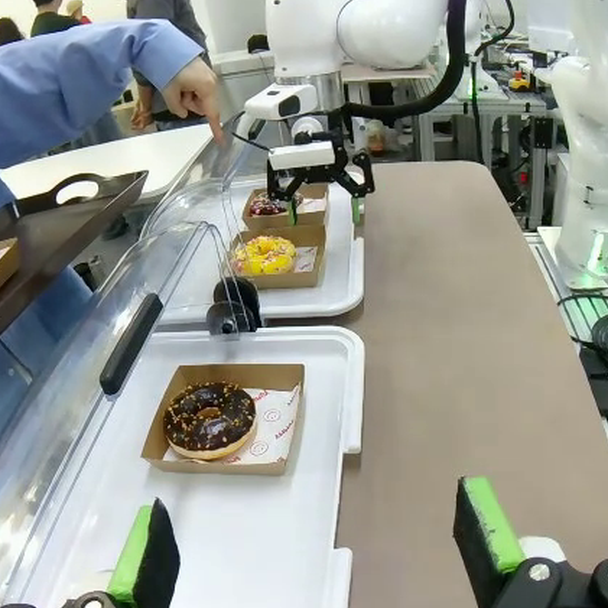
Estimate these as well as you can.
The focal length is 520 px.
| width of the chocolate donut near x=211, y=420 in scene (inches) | 3.6 |
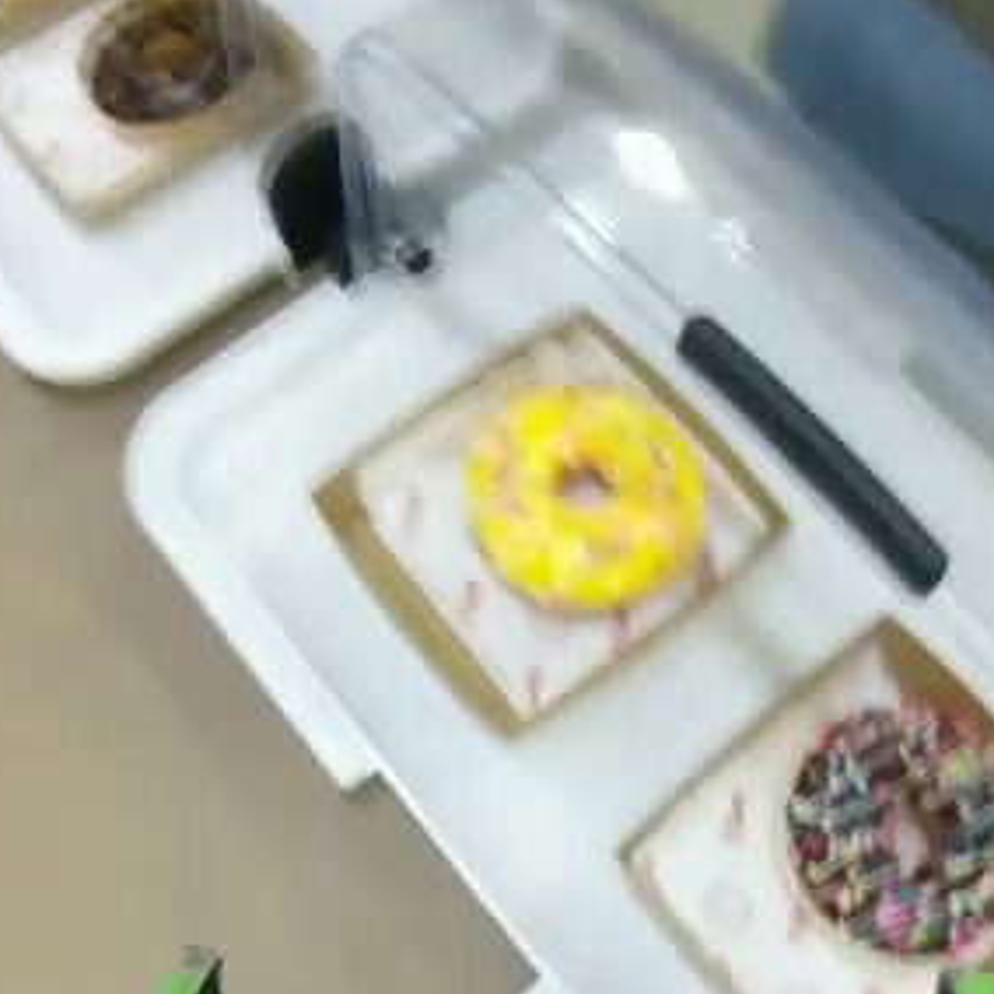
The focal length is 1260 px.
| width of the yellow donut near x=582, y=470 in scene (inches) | 3.5 |
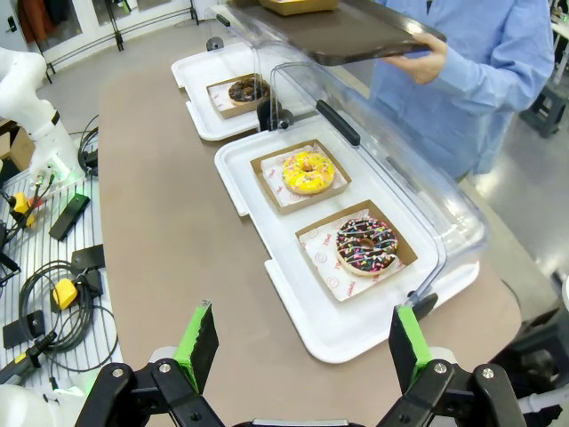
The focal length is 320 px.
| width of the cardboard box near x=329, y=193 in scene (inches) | 5.6 |
